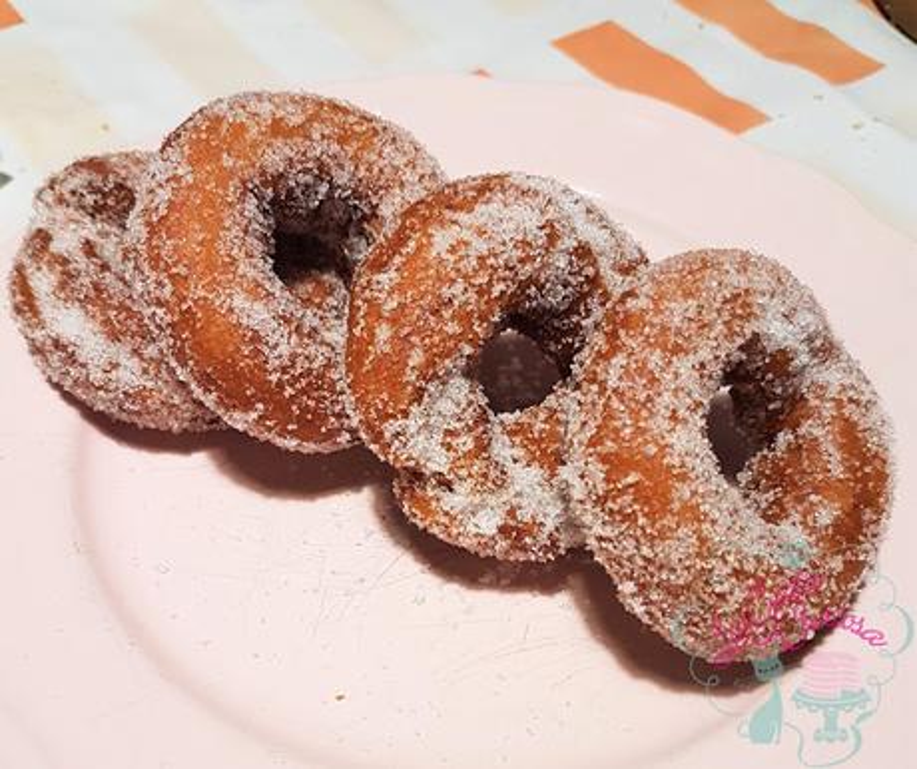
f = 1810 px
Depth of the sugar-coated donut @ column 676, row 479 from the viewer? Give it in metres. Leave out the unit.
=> 0.343
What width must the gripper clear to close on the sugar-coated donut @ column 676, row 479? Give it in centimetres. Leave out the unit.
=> 8.0
